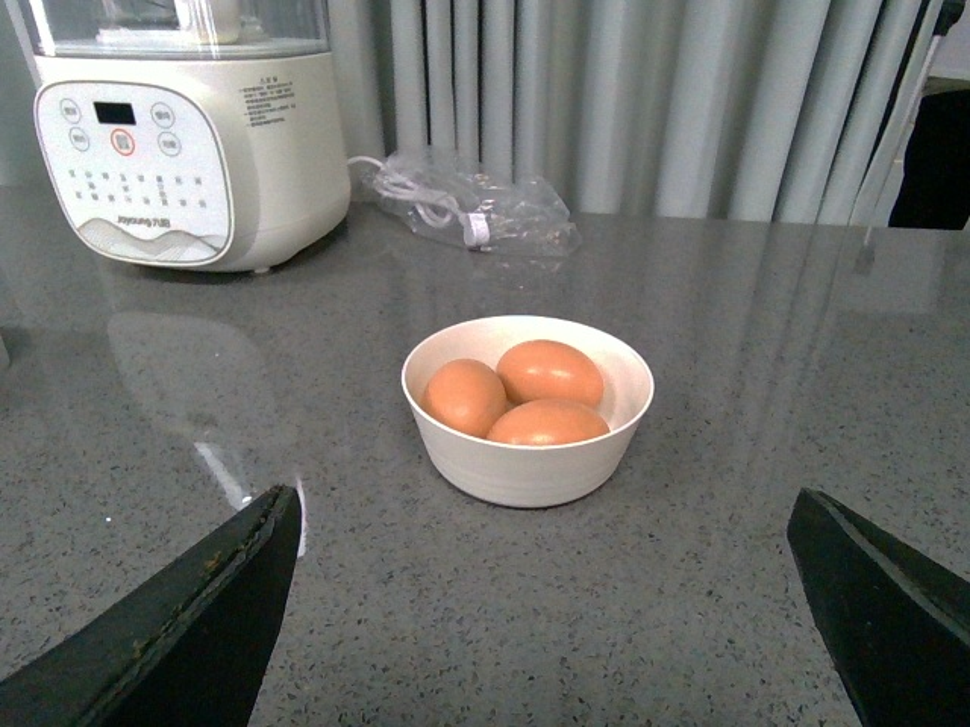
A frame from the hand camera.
How long is the egg at pixel (543, 423) at its longest point, in inches? Tell me briefly. Roughly 1.8 in.
